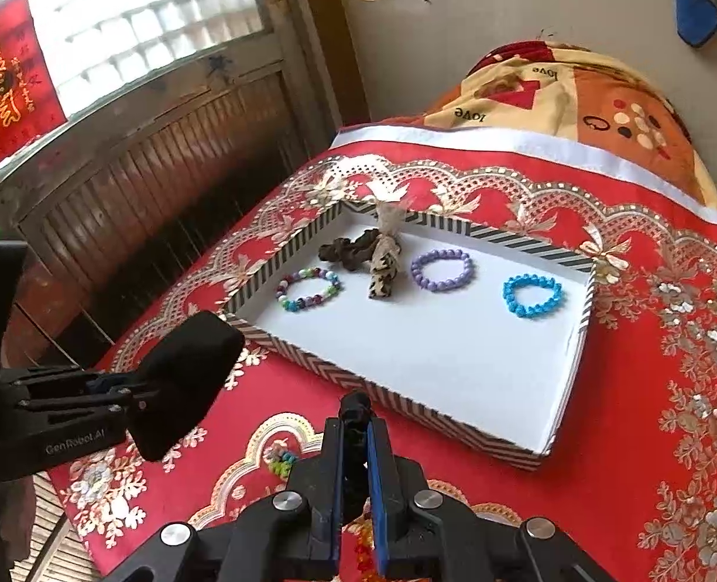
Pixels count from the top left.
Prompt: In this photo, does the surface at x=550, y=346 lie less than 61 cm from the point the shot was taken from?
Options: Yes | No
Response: Yes

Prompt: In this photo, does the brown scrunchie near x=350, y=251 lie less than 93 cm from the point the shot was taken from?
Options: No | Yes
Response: Yes

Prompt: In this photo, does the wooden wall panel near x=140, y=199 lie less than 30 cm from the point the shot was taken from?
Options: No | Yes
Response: No

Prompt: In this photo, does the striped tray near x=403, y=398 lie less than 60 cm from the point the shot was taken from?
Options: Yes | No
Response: Yes

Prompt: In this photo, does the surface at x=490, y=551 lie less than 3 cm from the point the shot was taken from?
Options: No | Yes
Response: No

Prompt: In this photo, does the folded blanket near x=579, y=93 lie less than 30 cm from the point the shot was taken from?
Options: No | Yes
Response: No

